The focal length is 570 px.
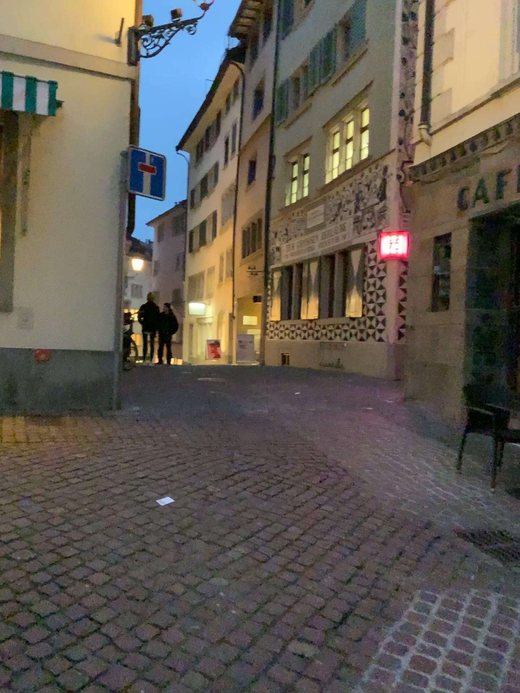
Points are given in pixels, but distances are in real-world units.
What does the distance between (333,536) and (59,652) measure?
1.80 metres

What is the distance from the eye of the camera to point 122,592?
2.59m

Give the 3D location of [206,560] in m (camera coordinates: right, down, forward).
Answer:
(-0.28, 1.15, 3.00)

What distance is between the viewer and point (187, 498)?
3875mm

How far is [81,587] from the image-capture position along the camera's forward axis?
2.60m

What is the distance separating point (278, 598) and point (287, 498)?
1384 mm

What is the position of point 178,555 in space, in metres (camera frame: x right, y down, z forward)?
(-0.42, 1.14, 3.02)

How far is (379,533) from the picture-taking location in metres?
3.62

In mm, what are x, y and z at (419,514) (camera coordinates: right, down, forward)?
(1129, 1232, 4035)

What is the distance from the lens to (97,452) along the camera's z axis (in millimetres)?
4719

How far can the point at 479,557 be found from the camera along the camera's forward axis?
3.41 meters

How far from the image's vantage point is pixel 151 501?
12.3 ft

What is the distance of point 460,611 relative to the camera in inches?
107

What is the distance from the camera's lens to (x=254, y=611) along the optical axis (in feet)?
8.42
